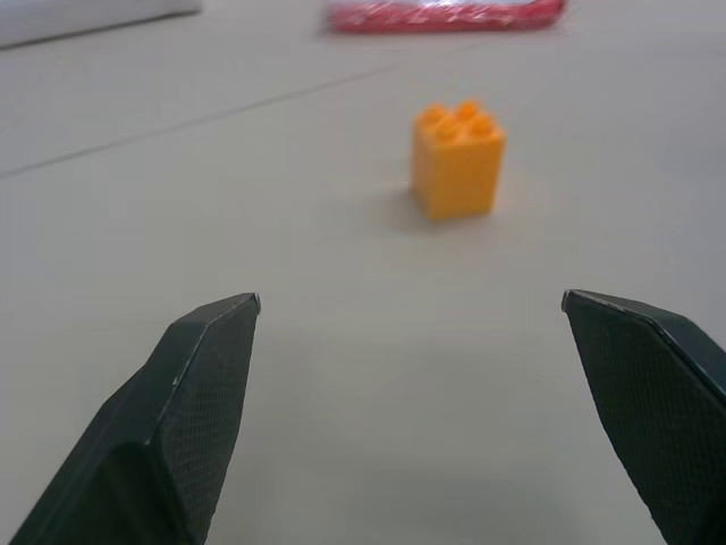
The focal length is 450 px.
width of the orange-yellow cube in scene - 3.8 centimetres.
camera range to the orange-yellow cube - 17.2 centimetres.
